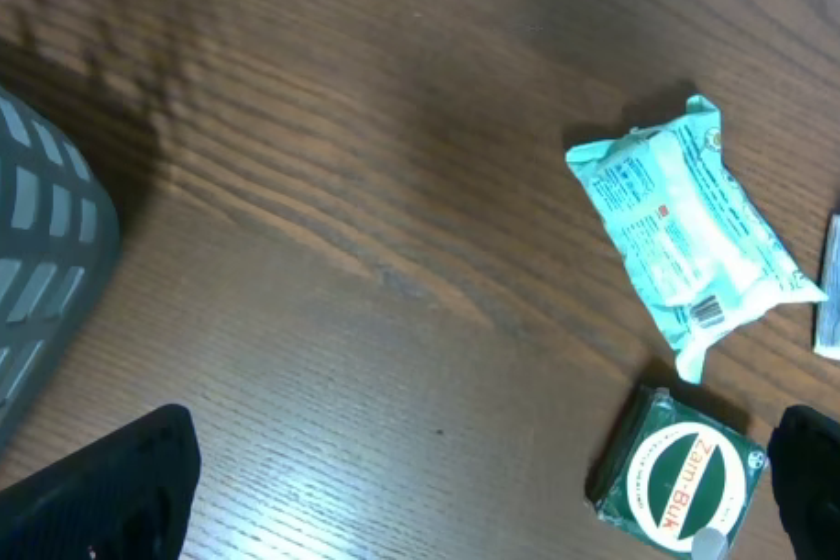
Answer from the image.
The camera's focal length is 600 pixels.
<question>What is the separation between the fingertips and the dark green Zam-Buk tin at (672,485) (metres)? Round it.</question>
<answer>0.21 metres</answer>
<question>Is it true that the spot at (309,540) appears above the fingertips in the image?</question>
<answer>no</answer>
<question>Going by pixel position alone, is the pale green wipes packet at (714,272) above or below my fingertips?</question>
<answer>above</answer>
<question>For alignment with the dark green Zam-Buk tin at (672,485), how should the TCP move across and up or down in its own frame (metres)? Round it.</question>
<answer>0.09 metres right; 0.15 metres down</answer>
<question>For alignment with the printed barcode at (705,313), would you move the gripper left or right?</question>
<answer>right</answer>
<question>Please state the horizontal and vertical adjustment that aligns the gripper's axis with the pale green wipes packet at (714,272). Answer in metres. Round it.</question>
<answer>0.11 metres right; 0.06 metres down</answer>
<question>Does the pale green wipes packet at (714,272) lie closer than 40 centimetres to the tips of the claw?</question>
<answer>yes</answer>
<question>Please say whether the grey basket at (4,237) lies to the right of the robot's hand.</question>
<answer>no</answer>
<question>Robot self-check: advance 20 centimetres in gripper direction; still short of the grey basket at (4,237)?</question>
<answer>no</answer>
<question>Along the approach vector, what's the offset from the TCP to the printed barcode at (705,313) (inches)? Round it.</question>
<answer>6 inches</answer>
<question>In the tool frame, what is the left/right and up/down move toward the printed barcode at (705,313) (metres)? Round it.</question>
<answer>0.10 metres right; 0.08 metres down</answer>
